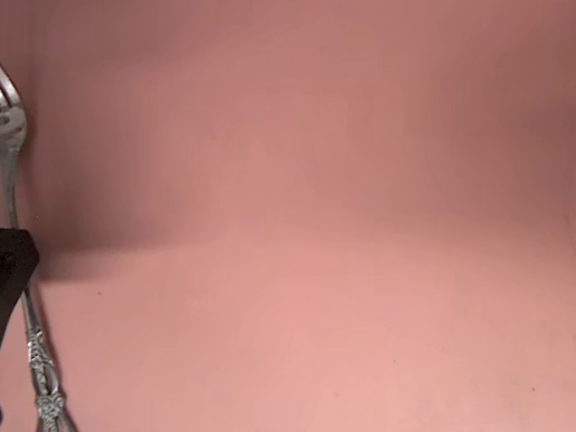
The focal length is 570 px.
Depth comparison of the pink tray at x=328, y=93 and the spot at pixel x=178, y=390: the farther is the spot at pixel x=178, y=390.
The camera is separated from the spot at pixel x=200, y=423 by 0.239 metres.
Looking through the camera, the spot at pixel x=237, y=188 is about 0.226 metres away.
